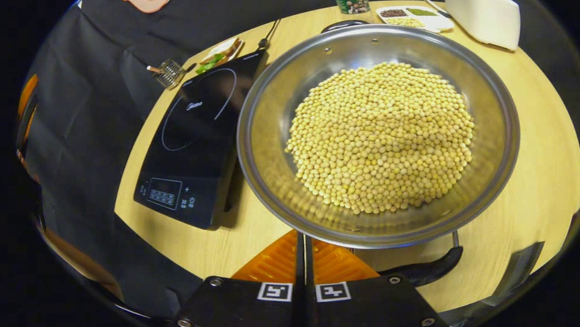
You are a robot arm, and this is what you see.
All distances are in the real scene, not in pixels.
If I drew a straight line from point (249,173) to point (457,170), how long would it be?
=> 18.0 cm.
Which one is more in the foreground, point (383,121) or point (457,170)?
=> Point (457,170).
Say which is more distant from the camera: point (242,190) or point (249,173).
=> Point (242,190).
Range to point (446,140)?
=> 13.7 cm.
